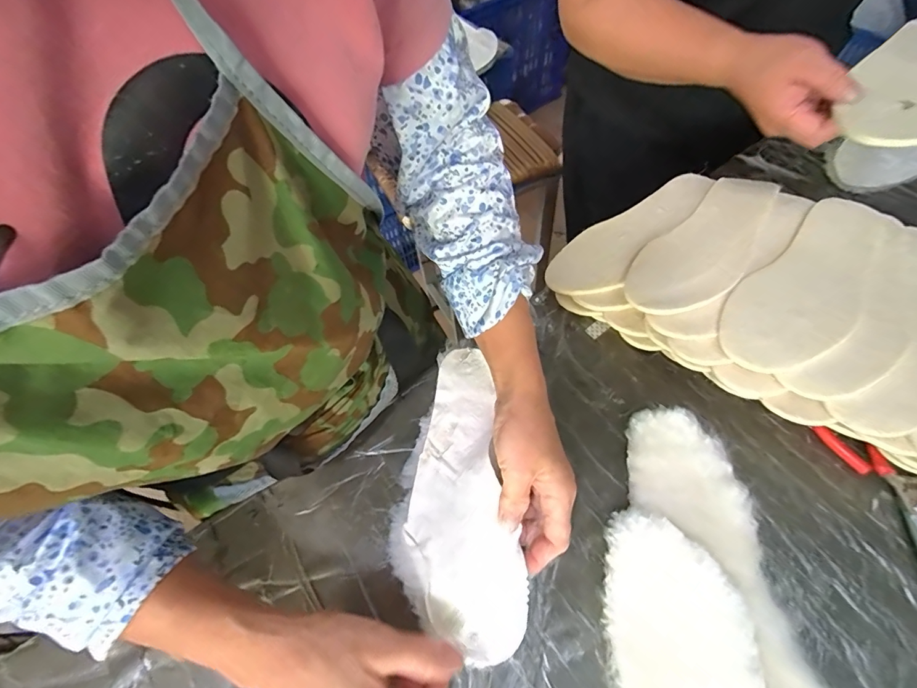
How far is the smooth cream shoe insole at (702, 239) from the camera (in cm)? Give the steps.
Edge pixels: (640, 310), (778, 186)
Real span ≈ 19.4 cm
Apparent span = sqrt((778 - 640)^2 + (310 - 186)^2) = 186 px
Focal length ≈ 420 px
Depth = focal length * real span / apparent span = 420 * 19.4 / 186 = 43.8 cm
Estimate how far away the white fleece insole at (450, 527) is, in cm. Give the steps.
Edge pixels: (442, 355), (497, 664)
Real span ≈ 26.7 cm
Apparent span = sqrt((497 - 442)^2 + (664 - 355)^2) = 314 px
Depth = focal length * real span / apparent span = 420 * 26.7 / 314 = 35.7 cm
